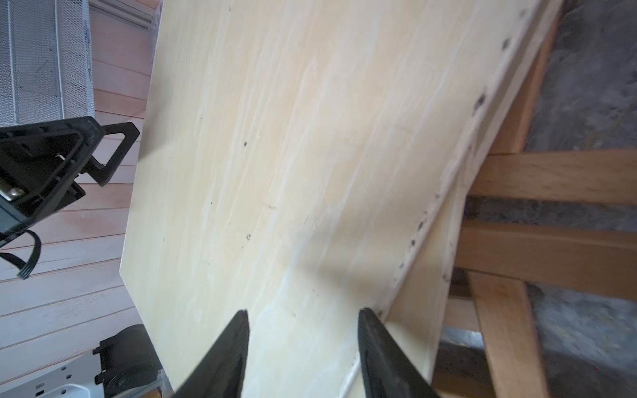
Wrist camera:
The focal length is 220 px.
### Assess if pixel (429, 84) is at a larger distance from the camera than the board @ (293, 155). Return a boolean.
false

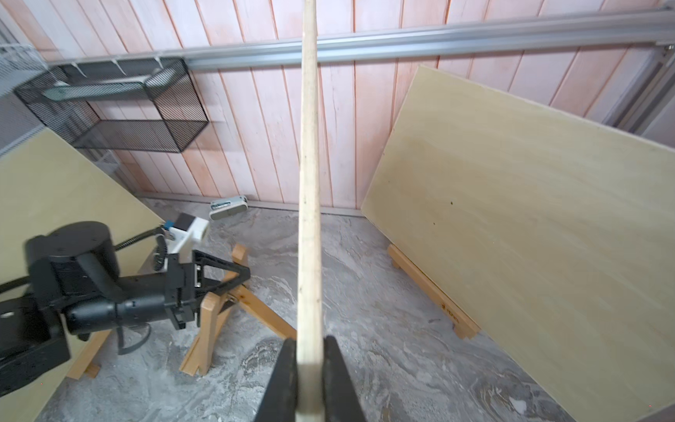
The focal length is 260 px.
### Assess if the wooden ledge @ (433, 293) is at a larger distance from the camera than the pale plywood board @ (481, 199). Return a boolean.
true

